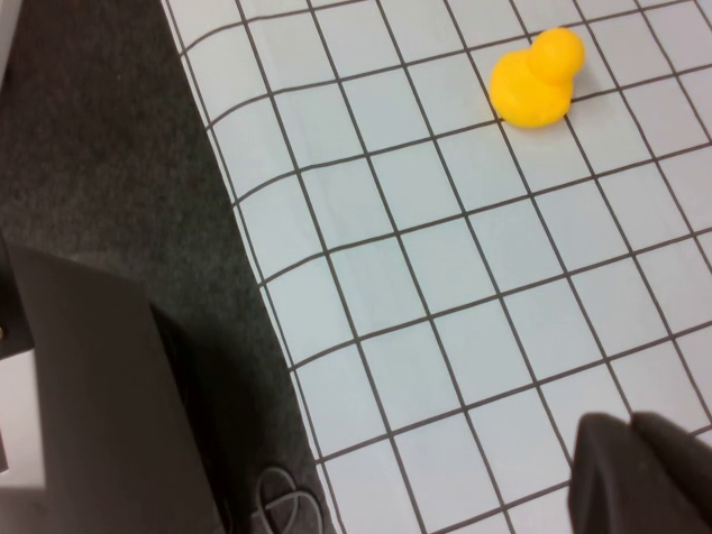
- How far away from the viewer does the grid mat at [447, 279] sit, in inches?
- 14.3 inches
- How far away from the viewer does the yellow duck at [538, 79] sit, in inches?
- 14.9 inches
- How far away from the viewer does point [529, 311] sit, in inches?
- 14.3 inches
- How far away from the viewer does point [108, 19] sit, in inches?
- 51.8 inches
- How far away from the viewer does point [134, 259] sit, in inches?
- 47.0 inches
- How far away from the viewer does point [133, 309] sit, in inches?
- 41.3 inches
